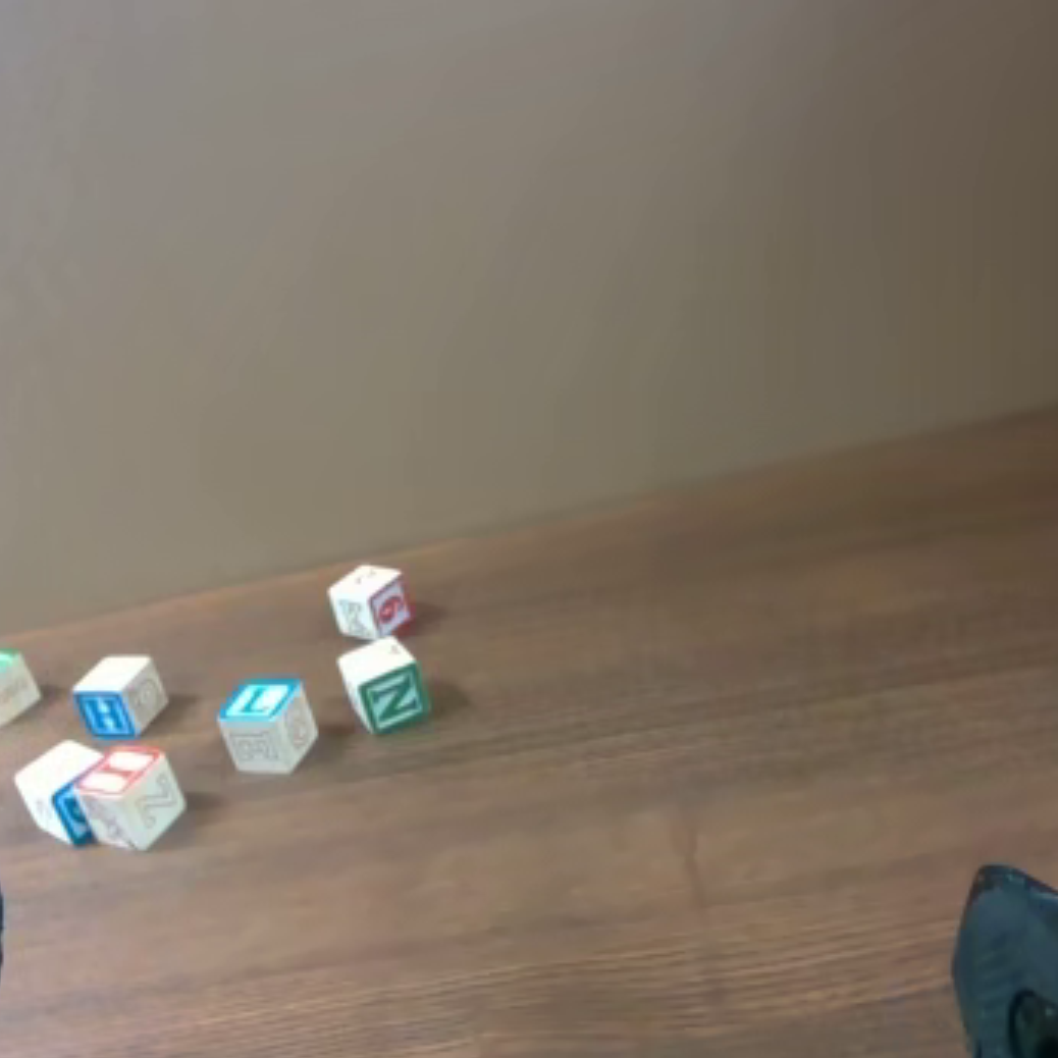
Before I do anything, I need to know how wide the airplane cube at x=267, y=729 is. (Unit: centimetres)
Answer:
3.9 centimetres
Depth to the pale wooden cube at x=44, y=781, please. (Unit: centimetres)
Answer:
42.7 centimetres
